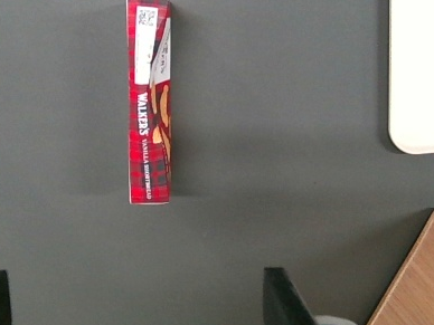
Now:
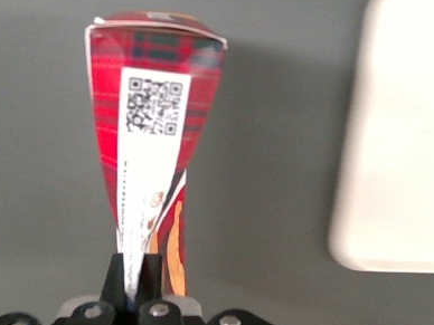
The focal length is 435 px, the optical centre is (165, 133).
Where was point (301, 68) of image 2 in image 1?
[344, 4]
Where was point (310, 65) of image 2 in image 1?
[350, 0]
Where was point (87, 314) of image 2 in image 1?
on the gripper
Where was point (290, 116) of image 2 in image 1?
[341, 40]
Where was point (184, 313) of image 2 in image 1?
on the gripper
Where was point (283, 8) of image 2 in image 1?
out of view
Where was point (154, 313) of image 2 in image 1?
on the gripper
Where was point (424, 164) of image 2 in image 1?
out of view
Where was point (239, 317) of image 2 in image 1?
on the gripper
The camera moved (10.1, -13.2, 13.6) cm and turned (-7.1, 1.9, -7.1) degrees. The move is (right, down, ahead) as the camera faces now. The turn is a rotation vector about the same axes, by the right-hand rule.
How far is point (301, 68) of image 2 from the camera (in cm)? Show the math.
Match in image 1: (344, 4)
Lens distortion: small
Without the rotation = (344, 4) rotated by (7.1, -1.9, 7.1) degrees = (353, -31)
Parallax in y = -31 - 68 = -99 px
Pixels from centre = -31 - 133 = -164 px
Depth = (focal length · move down - pixels from centre · move ahead) / parallax = (435 · (-13.2) - (-164) · 13.6) / (-99) = (-5742 - (-2230.4)) / (-99) = -3511.6 / (-99) = 35.5 cm
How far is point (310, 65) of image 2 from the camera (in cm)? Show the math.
Match in image 1: (350, 0)
Lens distortion: small
Without the rotation = (350, 0) rotated by (7.1, -1.9, 7.1) degrees = (360, -35)
Parallax in y = -35 - 65 = -100 px
Pixels from centre = -35 - 133 = -168 px
Depth = (focal length · move down - pixels from centre · move ahead) / parallax = (435 · (-13.2) - (-168) · 13.6) / (-100) = (-5742 - (-2284.8)) / (-100) = -3457.2 / (-100) = 34.6 cm
